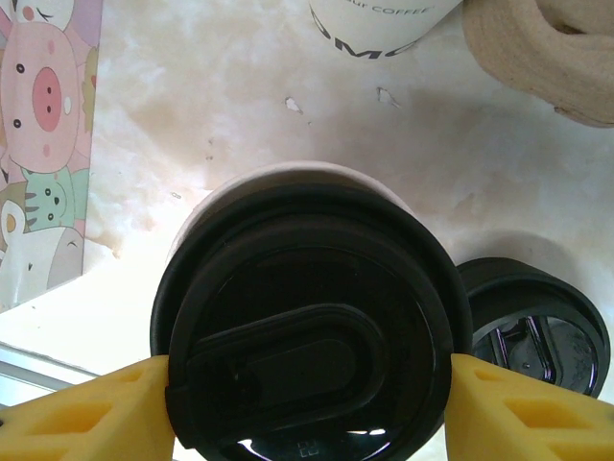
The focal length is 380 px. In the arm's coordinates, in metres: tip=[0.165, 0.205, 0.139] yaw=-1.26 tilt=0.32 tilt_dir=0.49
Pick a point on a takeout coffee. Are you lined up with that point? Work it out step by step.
Takeout coffee: at (308, 308)
Spot straight below the gripper: (309, 377)
Gap right in the image ≈ 0.000 m
Gap up in the image ≈ 0.019 m
Image right, in the arm's axes = (cos(yaw), sin(yaw)) = (cos(-1.26), sin(-1.26)) = (0.306, -0.952)
Image up, in the arm's axes = (-sin(yaw), cos(yaw)) = (0.952, 0.306)
Move = gap right × image right + gap up × image up = 0.000 × (0.306, -0.952) + 0.019 × (0.952, 0.306) = (0.018, 0.006) m
Goal = tip + move = (0.165, 0.205) + (0.018, 0.006) = (0.183, 0.211) m
Length of the move = √(0.018² + 0.006²) = 0.019 m
Lined up (within 0.02 m)? 0.019 < 0.02, so yes
